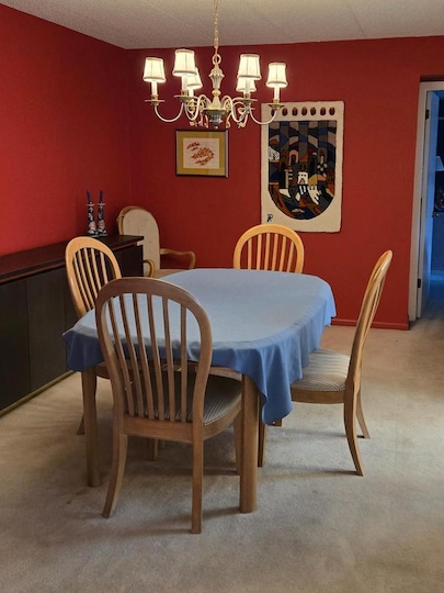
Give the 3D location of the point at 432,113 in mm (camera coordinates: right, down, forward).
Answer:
(1870, -1622, 5009)

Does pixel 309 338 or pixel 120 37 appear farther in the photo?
pixel 120 37

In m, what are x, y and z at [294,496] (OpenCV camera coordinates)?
(0.32, 0.86, 2.60)

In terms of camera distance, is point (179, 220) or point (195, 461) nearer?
point (195, 461)

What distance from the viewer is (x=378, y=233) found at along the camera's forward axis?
492cm

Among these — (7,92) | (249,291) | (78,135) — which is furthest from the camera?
(78,135)

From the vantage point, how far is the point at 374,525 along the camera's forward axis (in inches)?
93.2

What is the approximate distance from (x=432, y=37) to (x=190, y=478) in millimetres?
3795

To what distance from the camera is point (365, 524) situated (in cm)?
237

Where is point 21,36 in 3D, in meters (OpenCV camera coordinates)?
(-1.33, -1.73, 3.91)

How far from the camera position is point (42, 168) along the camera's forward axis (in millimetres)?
4267

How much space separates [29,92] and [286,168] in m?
2.16

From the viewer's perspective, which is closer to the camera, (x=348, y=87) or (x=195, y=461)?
(x=195, y=461)

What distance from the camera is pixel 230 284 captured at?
3.33 metres

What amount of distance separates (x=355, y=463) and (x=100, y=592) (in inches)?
48.1

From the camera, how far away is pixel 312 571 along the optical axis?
7.00 feet

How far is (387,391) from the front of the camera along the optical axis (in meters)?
3.69

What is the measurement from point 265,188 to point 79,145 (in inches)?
63.5

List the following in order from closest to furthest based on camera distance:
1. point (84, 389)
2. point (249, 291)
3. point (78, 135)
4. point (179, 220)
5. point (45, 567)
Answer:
point (45, 567) → point (84, 389) → point (249, 291) → point (78, 135) → point (179, 220)

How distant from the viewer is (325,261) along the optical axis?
5140 millimetres

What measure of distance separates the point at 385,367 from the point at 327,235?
4.72ft

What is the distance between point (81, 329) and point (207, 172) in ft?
10.3

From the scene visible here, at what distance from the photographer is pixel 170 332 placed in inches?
90.6
